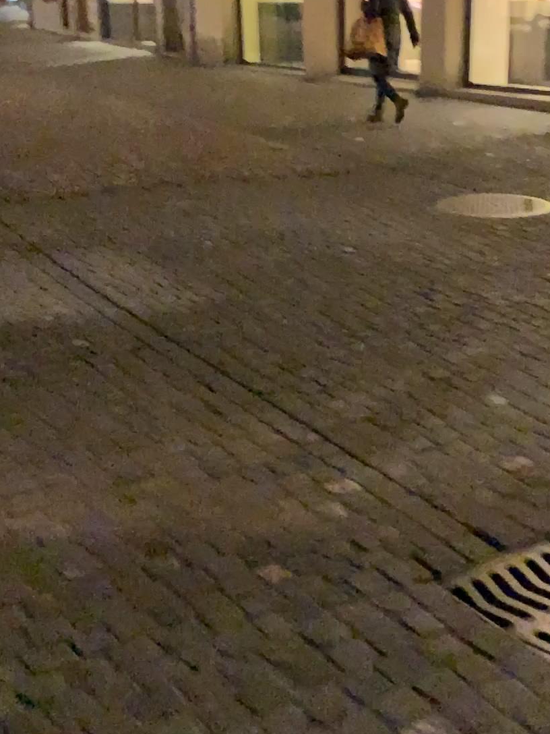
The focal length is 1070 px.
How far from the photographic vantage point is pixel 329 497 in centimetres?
285

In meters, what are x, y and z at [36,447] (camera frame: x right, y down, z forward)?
(-0.70, 0.23, 3.17)

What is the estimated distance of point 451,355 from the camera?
3.82m

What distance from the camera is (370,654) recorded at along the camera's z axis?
85.6 inches

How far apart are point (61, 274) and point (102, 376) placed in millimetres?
1344

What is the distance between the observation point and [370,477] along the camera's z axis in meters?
2.96

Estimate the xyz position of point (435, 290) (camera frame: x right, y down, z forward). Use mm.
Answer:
(685, -327, 4528)

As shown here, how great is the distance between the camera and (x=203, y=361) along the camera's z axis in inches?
152

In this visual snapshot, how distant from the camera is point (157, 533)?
2672mm

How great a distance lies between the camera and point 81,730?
1963 mm

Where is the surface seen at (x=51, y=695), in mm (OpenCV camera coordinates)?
(-426, 627, 2063)

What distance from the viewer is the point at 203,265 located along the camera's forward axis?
502 cm

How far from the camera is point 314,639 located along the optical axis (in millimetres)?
2225
